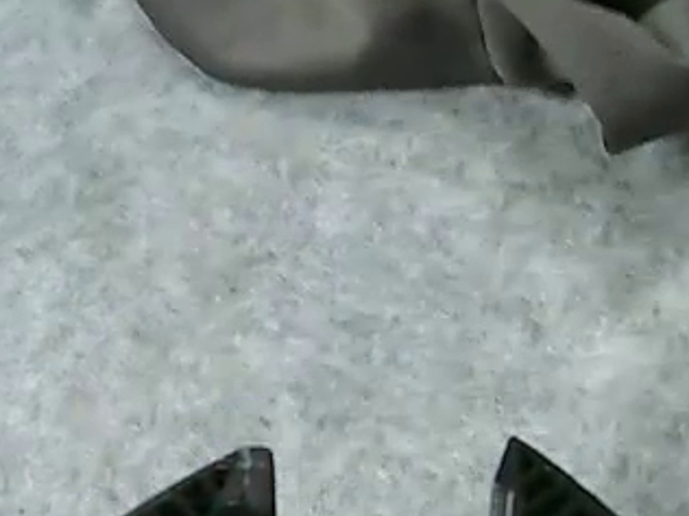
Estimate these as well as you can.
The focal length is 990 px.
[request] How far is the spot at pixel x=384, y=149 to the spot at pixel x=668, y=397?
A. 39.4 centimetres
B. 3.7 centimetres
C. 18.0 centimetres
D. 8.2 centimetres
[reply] D
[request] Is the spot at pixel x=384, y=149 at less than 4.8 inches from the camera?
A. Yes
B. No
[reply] B
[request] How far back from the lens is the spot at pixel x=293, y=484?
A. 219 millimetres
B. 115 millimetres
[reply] A
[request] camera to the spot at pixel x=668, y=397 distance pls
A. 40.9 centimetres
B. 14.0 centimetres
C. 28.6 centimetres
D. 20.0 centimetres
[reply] D
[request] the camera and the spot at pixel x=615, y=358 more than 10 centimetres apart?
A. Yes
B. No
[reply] A
